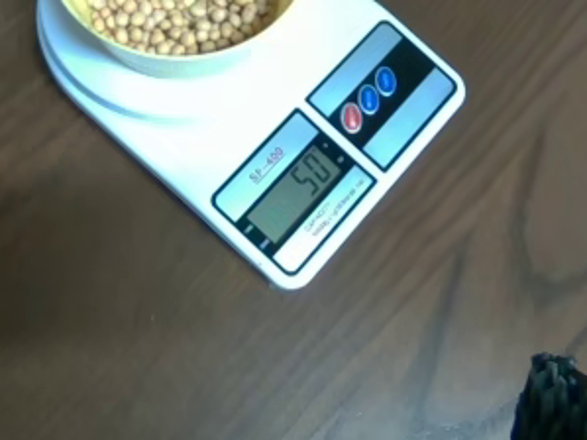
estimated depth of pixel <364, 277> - 32.8 cm.
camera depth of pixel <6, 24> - 33.7 cm.
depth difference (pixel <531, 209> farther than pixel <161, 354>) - 4.9 cm.
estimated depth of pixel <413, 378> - 31.8 cm.
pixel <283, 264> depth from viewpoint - 30.7 cm.
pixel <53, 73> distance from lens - 30.9 cm.
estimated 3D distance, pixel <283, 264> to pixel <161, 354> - 7.2 cm.
